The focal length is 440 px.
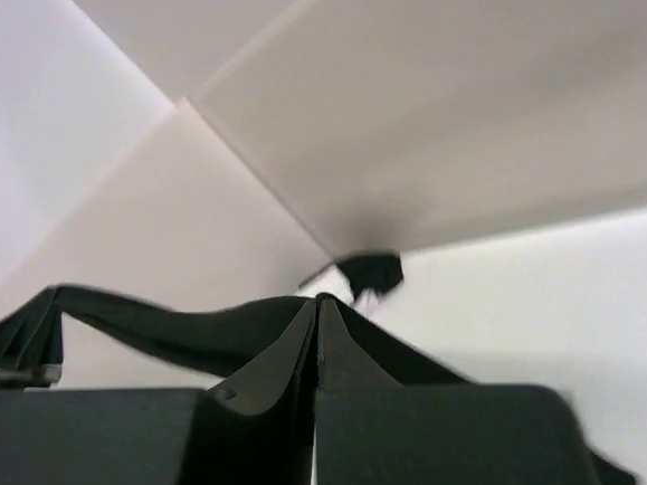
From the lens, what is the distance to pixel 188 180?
974 mm

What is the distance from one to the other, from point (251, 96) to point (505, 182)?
0.52 m

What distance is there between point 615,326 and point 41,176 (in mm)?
946

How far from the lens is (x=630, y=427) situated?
0.49 meters

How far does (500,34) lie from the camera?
1.983ft

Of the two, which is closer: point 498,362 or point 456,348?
point 498,362

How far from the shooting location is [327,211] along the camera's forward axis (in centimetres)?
109.3

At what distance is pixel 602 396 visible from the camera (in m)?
0.54

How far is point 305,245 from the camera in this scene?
1.19 metres

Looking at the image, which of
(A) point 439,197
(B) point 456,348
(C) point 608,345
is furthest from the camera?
(A) point 439,197

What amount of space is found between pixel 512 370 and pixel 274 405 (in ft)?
2.18

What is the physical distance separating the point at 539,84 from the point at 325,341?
666mm

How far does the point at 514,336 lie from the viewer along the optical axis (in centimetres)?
68.0

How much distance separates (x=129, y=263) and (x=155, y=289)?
0.243ft

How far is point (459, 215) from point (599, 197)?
0.26m

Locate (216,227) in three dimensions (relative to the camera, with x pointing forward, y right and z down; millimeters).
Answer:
(1004, -242, -34)

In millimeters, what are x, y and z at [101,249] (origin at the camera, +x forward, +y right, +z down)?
(826, -415, 14)

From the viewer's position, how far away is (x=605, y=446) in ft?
1.63

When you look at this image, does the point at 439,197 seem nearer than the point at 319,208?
Yes

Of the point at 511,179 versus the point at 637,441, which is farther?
the point at 511,179

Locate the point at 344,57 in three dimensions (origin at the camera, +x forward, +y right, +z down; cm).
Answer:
(73.5, 3.6, -30.7)

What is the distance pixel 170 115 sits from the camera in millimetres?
965

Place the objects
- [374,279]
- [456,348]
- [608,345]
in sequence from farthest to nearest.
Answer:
1. [374,279]
2. [456,348]
3. [608,345]
